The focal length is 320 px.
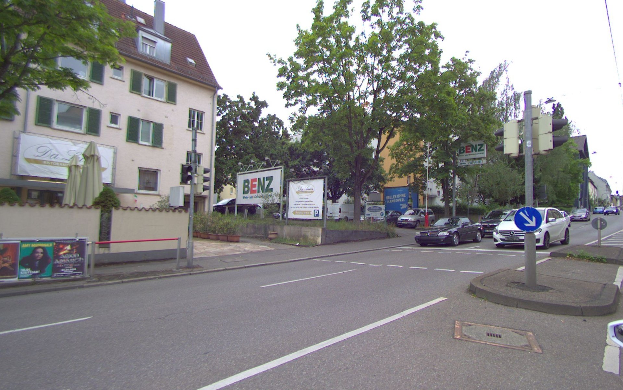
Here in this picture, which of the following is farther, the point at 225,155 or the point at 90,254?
the point at 225,155

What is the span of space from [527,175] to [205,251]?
117ft

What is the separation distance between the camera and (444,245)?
1359 cm

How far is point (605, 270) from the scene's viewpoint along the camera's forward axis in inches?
293

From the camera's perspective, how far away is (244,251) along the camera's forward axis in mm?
12408

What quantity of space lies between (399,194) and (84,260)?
27579 millimetres

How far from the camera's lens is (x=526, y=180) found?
127ft

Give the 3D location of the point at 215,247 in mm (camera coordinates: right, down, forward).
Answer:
(-4050, 1988, 13138)

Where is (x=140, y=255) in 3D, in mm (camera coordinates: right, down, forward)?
(-5665, 1816, 10429)

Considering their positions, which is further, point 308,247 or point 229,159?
point 229,159

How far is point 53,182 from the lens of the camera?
625 inches

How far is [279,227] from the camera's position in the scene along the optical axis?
16.9 metres

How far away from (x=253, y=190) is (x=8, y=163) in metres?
12.1

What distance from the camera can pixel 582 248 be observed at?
9.78 metres

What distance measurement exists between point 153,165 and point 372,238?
14.4 m

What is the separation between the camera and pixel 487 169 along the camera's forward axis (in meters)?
31.3

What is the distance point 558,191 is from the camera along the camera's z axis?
59974mm

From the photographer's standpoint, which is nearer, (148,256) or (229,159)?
(148,256)

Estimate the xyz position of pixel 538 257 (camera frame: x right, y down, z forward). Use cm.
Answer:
(628, 162, 893)

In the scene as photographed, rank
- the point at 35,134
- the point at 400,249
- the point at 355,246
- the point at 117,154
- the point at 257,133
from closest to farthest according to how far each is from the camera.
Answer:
the point at 400,249 → the point at 355,246 → the point at 35,134 → the point at 117,154 → the point at 257,133

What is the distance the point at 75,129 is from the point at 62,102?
1429 millimetres

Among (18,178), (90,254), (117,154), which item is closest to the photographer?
(90,254)

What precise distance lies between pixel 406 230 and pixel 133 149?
17.7 meters
